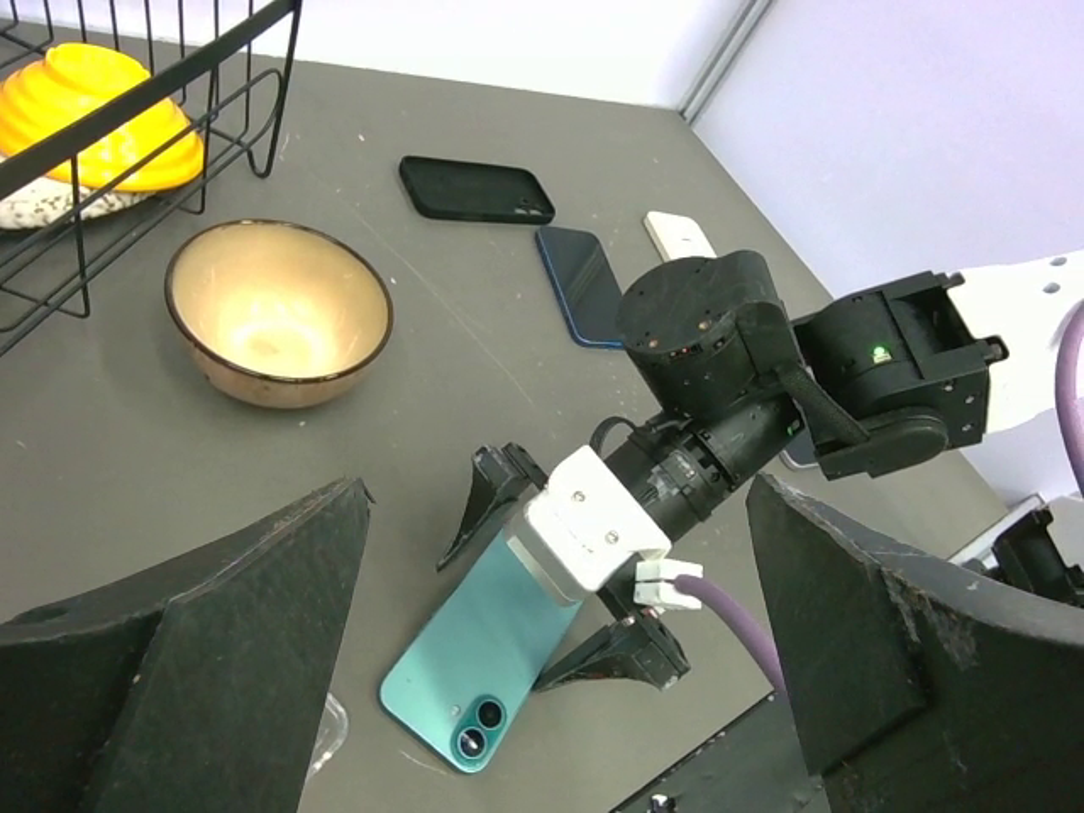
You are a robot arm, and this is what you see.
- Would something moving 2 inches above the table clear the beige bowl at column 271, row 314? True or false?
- False
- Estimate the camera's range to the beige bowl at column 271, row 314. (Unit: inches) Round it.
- I'd estimate 17 inches.
